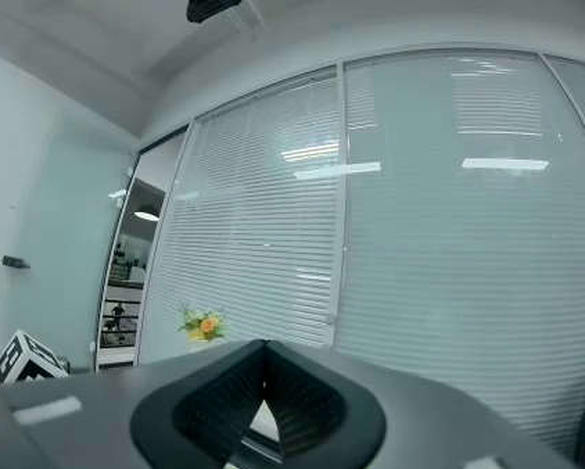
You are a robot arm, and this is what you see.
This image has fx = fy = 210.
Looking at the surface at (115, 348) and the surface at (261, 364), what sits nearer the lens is the surface at (261, 364).
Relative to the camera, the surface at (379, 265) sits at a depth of 62.4 centimeters.
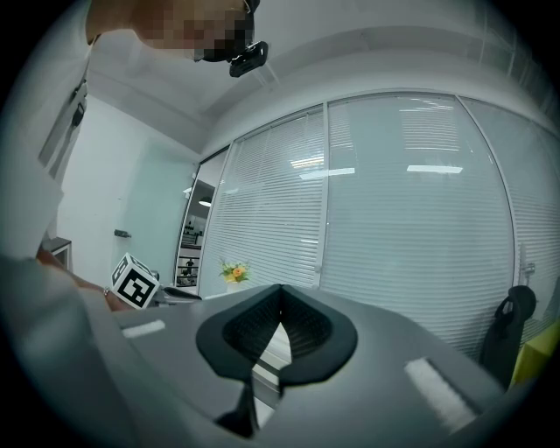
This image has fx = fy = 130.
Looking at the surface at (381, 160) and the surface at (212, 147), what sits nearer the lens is the surface at (381, 160).
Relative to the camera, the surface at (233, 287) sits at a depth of 60.2 centimeters.
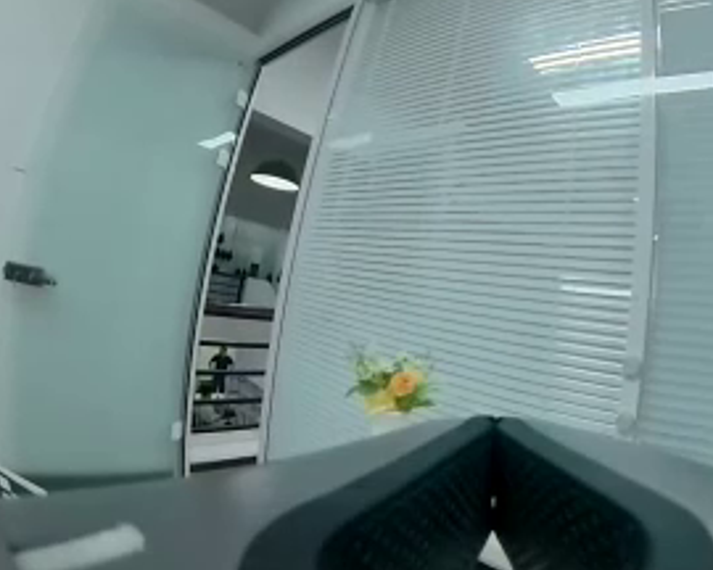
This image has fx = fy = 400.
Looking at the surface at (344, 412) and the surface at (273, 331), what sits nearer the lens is the surface at (344, 412).
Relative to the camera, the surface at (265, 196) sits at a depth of 247.0 centimeters.
